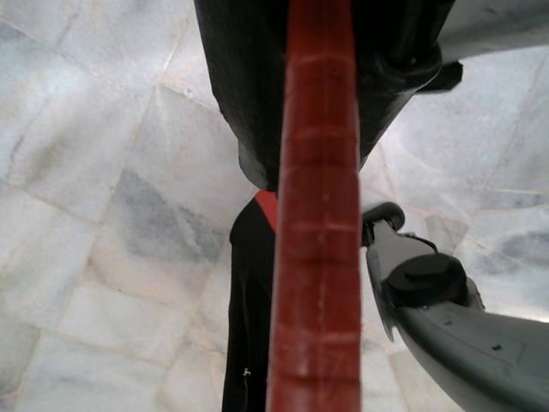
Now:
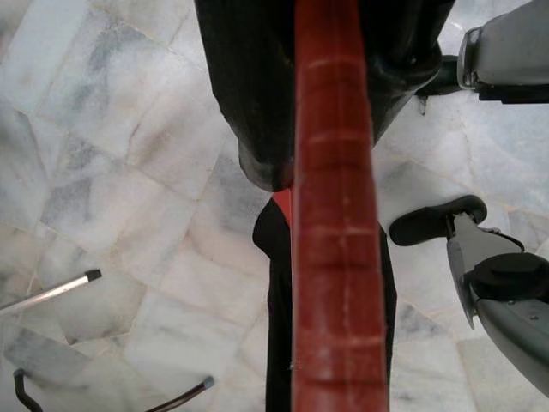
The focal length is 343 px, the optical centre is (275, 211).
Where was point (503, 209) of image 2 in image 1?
[420, 215]
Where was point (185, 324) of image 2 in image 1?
[92, 370]
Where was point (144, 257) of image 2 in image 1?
[36, 294]
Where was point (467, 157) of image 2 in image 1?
[382, 164]
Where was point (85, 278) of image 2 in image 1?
out of view
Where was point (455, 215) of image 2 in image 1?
[375, 223]
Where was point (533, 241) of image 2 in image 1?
[449, 245]
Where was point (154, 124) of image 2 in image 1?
[43, 137]
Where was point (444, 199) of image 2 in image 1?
[365, 208]
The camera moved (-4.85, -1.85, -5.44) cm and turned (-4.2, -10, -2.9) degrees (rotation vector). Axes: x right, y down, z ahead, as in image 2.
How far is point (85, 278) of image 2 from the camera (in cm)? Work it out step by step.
In image 1: out of view, so can't triangulate
Depth ≈ 85.8 cm
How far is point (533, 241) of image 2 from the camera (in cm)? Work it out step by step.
In image 1: (449, 245)
Lens distortion: small
Corrected for the turn = (449, 245) rotated by (4.2, 10, 2.9) degrees = (530, 233)
Disparity in y = 233 − 241 = -8 px, too small to triangulate
Depth ≈ 68.6 cm
